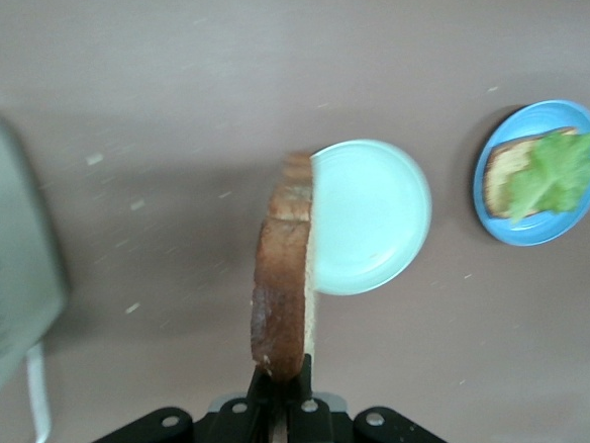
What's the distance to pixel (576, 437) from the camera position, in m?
0.711 m

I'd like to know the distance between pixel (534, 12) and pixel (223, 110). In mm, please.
399 mm

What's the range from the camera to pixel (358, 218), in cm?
50.3 cm

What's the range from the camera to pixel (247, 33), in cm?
42.6 cm

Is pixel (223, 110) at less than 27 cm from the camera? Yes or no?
no

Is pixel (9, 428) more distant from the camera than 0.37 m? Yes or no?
yes

